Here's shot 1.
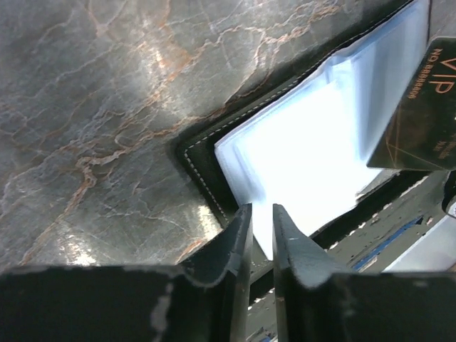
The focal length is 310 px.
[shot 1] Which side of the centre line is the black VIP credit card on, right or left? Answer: Right.
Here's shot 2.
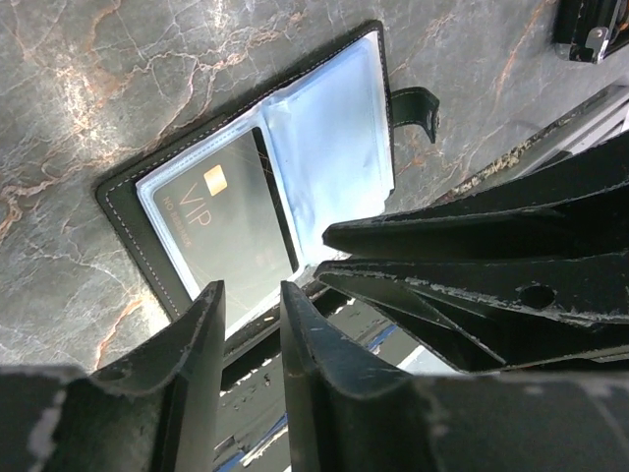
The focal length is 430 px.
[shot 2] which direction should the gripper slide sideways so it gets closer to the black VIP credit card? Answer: Left.
